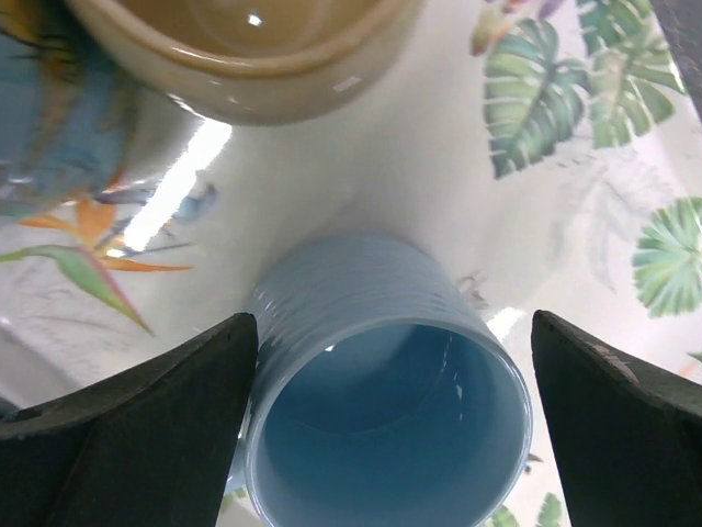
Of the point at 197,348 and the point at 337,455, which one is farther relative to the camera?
the point at 337,455

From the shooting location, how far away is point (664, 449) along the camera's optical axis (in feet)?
0.23

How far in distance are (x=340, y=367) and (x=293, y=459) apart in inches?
1.76

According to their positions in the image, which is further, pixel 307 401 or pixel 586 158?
pixel 586 158

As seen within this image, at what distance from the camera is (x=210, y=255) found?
20.6 cm

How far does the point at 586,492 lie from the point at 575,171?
0.539 feet

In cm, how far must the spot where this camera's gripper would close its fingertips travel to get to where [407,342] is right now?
6.4

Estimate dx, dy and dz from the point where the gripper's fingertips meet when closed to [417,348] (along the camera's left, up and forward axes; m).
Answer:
(-0.017, -0.019, 0.061)

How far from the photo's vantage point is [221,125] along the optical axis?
0.19 m

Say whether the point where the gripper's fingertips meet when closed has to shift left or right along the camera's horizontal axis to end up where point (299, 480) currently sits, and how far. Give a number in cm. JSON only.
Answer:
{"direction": "left", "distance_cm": 3.1}

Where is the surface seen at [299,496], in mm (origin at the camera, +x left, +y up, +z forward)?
(17, -78, 160)

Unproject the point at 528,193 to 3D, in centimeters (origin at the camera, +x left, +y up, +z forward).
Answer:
(-8.5, 3.4, 22.1)

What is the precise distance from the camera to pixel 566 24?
20.4 centimetres

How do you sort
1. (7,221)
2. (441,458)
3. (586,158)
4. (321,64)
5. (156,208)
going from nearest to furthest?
(321,64) < (7,221) < (441,458) < (156,208) < (586,158)

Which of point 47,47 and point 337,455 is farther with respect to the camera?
point 337,455

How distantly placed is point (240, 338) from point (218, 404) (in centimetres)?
2.2

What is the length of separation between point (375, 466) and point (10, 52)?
6.50 inches

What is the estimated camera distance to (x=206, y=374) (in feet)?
0.38

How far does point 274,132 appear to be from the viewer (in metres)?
0.20

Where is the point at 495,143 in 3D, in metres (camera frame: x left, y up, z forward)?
(-0.066, 0.055, 0.212)

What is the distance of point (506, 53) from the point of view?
0.665 ft

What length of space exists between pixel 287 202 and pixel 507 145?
0.10m

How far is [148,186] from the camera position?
0.20m

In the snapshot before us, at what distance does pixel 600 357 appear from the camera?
0.10 metres

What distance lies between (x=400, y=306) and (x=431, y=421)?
0.08 meters

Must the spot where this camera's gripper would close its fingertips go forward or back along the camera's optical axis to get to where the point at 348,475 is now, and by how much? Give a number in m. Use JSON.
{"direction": "forward", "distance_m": 0.029}

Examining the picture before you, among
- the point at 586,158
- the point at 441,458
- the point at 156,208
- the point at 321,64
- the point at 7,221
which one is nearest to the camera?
the point at 321,64
